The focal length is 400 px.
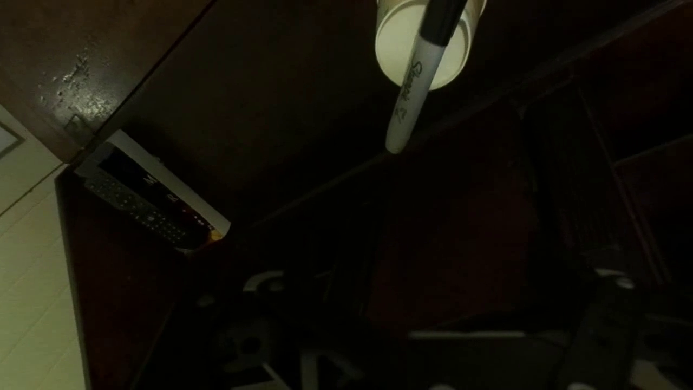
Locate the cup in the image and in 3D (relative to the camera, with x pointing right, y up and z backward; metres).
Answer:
(393, 49), at (0.029, 0.099, -0.265)

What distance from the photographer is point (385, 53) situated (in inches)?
10.57

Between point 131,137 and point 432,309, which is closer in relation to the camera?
point 432,309

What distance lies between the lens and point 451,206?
0.32m

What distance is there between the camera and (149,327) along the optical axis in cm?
55.7

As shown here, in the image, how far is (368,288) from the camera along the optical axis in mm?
325

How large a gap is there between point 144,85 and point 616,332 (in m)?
0.50

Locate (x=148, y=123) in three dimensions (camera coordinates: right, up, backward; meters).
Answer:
(-0.251, 0.092, -0.496)

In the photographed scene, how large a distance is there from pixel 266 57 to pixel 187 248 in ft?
0.99

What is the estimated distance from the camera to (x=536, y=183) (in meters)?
0.28

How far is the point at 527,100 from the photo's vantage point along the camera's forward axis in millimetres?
365

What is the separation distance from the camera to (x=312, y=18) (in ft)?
1.20

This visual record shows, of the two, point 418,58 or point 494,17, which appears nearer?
point 418,58

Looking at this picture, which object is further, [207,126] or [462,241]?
[207,126]

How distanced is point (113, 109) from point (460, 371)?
21.30 inches

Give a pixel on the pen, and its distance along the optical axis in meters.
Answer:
(414, 86), 0.254 meters

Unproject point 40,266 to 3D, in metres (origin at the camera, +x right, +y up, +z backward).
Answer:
(-0.681, -0.152, -0.878)

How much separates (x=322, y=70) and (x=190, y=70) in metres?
0.15

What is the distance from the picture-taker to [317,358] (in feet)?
0.31
